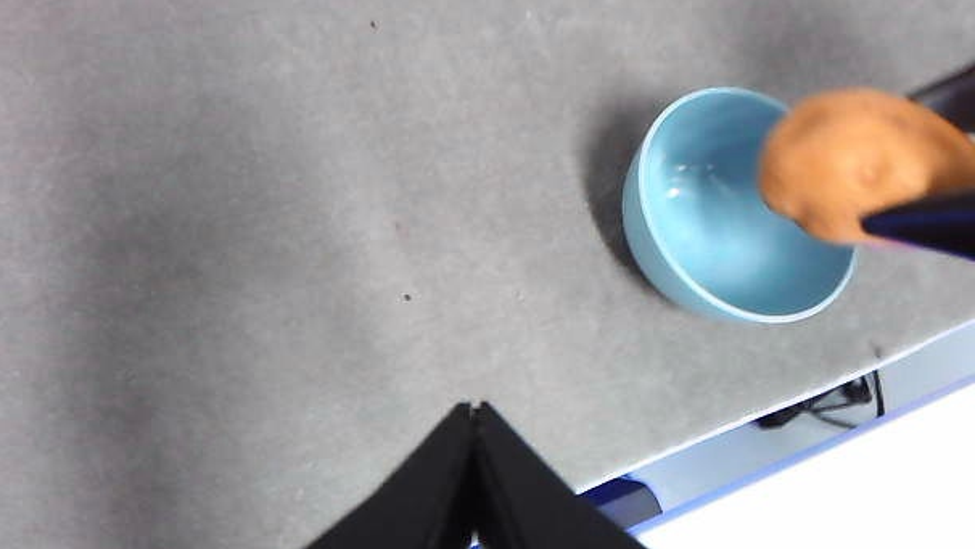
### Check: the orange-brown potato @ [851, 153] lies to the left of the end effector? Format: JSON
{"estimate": false}

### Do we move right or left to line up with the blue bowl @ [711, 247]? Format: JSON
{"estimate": "right"}

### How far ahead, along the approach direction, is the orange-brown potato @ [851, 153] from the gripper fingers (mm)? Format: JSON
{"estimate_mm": 149}

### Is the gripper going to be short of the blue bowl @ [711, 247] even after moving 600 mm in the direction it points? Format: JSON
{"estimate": false}

